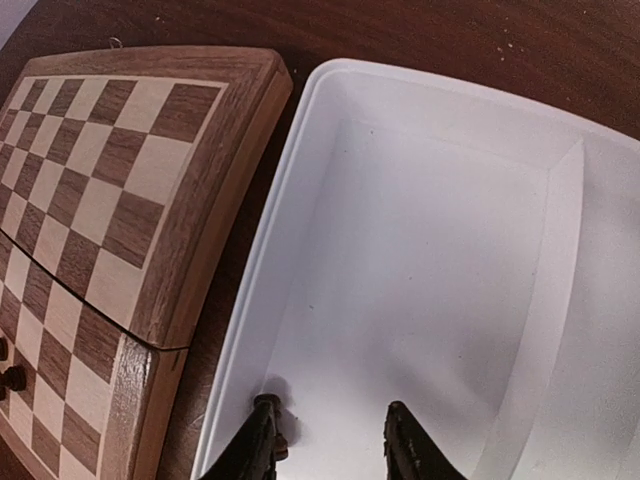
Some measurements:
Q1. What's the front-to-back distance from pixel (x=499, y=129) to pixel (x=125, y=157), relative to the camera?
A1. Roughly 3 centimeters farther from the camera.

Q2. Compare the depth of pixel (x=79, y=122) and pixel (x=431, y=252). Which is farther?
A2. I think pixel (x=79, y=122).

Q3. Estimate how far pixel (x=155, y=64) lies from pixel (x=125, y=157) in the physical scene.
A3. Around 6 centimeters, point to point.

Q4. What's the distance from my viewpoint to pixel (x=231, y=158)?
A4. The camera is 14 centimeters from pixel (x=231, y=158).

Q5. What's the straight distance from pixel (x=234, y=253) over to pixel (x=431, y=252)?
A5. Close to 9 centimeters.

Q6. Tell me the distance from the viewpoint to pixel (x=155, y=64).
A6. I'd estimate 16 centimeters.

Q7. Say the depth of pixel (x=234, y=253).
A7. Looks like 15 centimeters.

